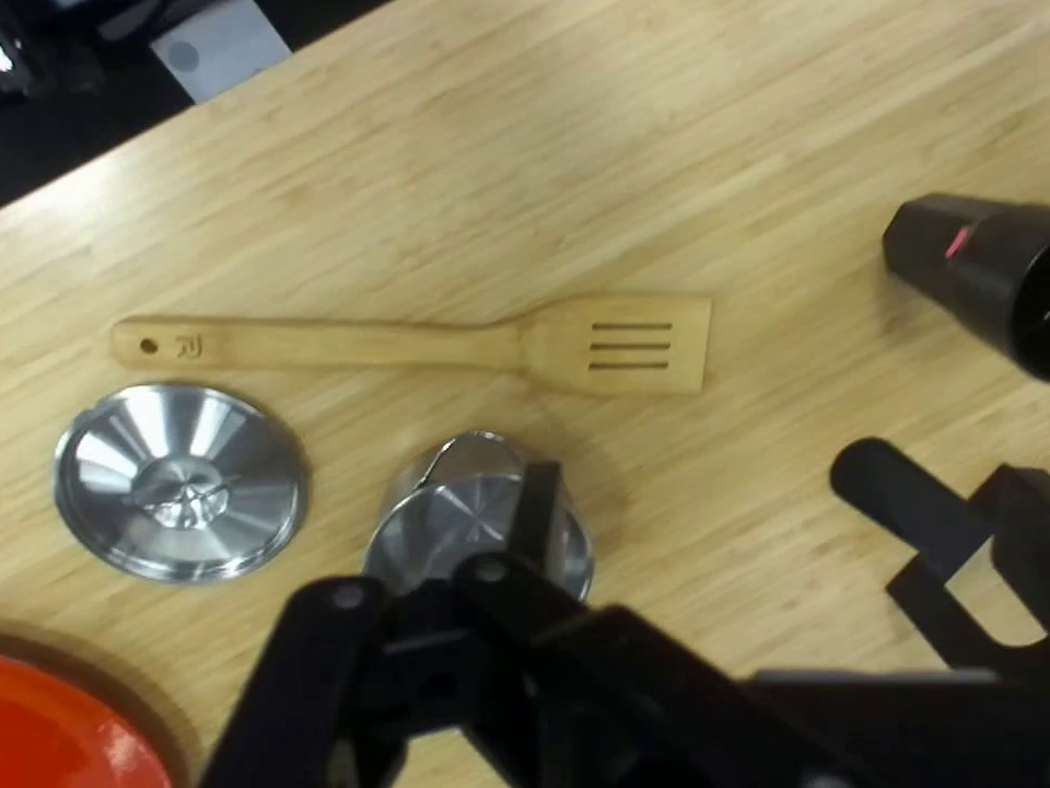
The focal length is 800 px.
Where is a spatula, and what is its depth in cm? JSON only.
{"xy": [395, 342], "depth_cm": 40.5}
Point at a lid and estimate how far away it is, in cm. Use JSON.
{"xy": [182, 483], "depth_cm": 41.3}
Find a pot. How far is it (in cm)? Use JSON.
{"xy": [455, 519], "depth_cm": 41.6}
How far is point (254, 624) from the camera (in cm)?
46.7
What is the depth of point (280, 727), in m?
0.085
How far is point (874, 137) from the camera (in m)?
0.427
